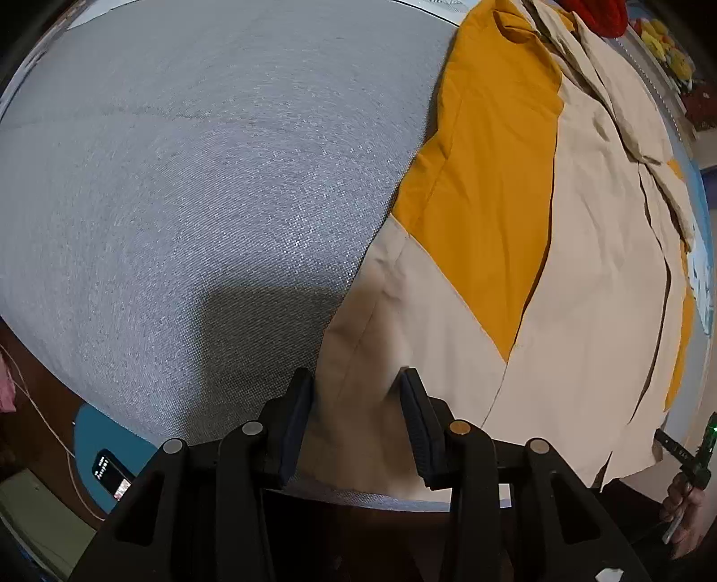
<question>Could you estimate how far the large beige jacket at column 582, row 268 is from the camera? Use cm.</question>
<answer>Roughly 14.8 centimetres from the viewpoint.</answer>
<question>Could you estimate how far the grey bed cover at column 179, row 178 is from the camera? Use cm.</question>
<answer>Roughly 11.3 centimetres from the viewpoint.</answer>
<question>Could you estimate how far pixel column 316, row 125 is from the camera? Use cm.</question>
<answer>Roughly 12.5 centimetres from the viewpoint.</answer>
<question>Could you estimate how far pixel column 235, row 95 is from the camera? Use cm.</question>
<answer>Roughly 11.6 centimetres from the viewpoint.</answer>
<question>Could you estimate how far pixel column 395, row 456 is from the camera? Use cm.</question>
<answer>Roughly 12.0 centimetres from the viewpoint.</answer>
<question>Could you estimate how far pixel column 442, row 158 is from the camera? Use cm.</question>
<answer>Roughly 12.5 centimetres from the viewpoint.</answer>
